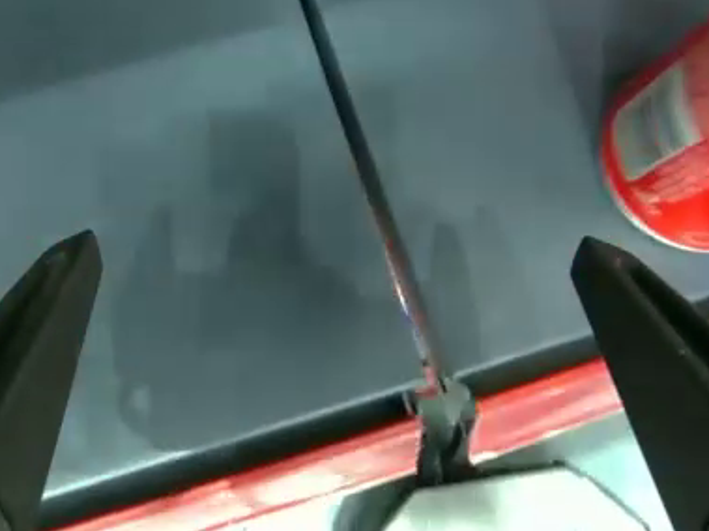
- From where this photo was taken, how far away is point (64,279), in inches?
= 4
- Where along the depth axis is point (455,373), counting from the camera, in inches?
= 8
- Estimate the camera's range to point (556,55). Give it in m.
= 0.23
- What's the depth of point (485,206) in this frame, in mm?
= 212
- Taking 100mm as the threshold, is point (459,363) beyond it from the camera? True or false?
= True
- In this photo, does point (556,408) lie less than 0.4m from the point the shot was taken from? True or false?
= True
